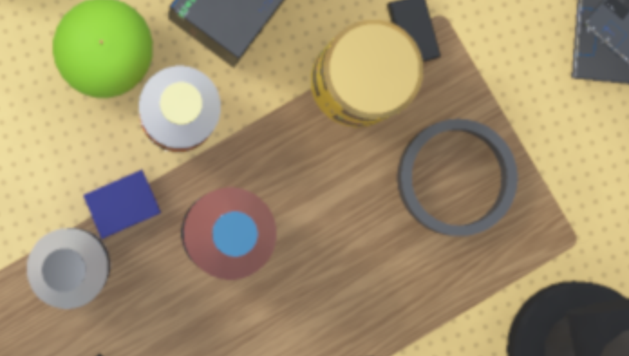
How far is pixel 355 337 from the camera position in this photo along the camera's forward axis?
4.378 feet

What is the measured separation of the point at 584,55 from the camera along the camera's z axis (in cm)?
134.5

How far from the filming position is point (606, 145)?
4.459 feet

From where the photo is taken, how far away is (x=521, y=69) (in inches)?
53.32

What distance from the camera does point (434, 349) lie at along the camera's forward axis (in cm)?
134.1

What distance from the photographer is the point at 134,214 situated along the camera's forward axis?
4.252 feet
